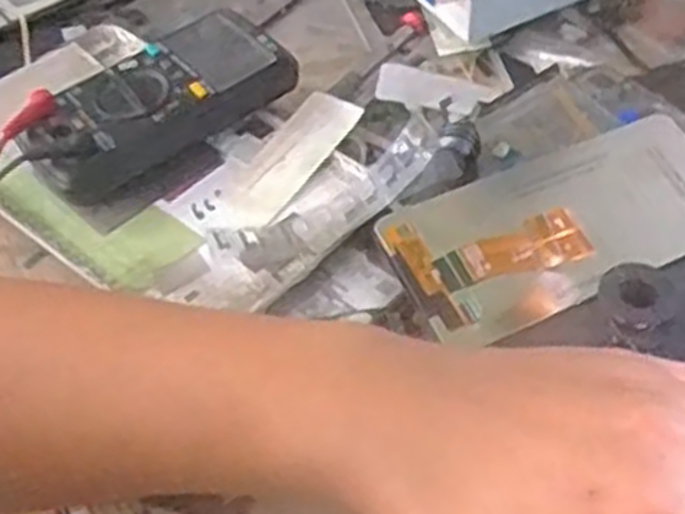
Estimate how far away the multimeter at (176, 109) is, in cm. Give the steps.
Endpoints: (39, 173), (272, 38)
Real span ~ 12.9 cm
Apparent span = sqrt((272 - 39)**2 + (173 - 38)**2) = 269 px
Focal length ~ 970 px
Distance = focal length * real span / apparent span = 970 * 12.9 / 269 = 46.5 cm
